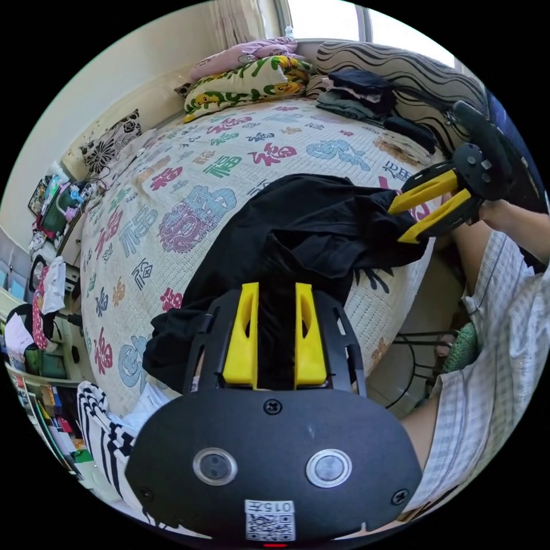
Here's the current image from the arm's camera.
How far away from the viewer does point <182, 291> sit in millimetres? Depth: 309 millimeters.
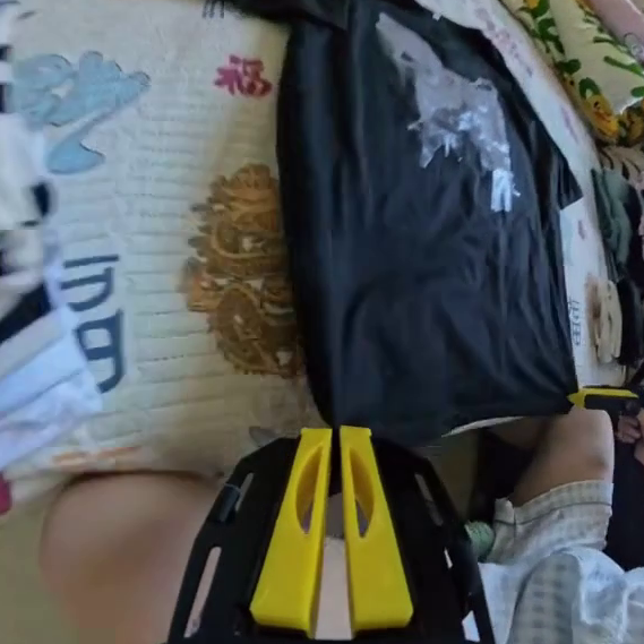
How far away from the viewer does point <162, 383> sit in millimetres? Depth: 187 millimeters.
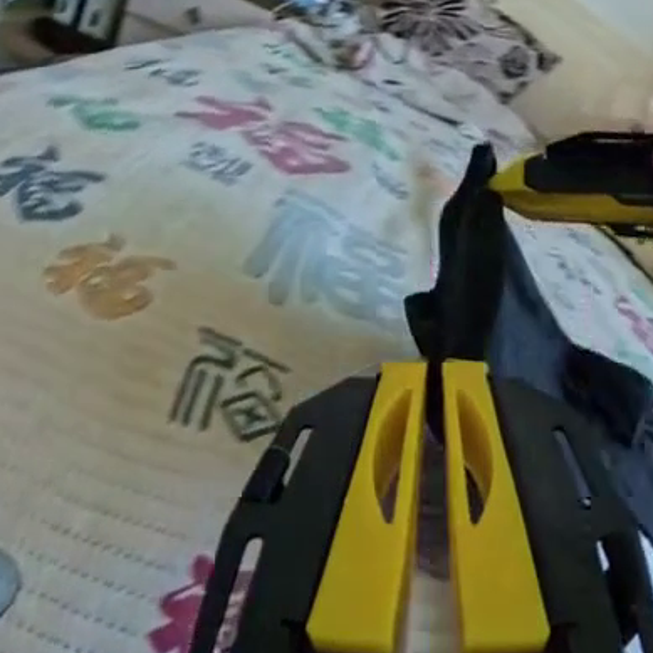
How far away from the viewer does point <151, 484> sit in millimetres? Depth: 230 millimeters.
